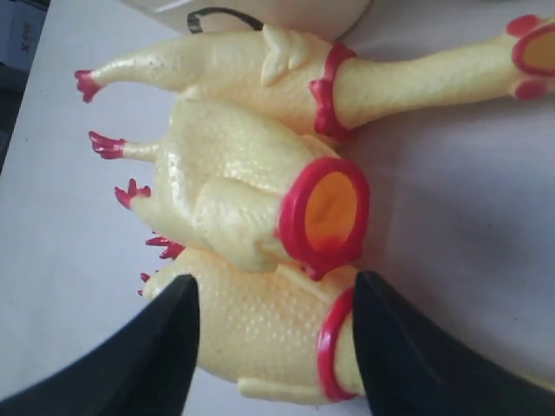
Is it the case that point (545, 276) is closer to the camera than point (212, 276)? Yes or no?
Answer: yes
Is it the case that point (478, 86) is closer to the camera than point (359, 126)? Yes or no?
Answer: yes
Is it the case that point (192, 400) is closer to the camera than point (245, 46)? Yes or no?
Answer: no
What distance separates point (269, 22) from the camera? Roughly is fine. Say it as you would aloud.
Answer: two hundred sixty-four millimetres
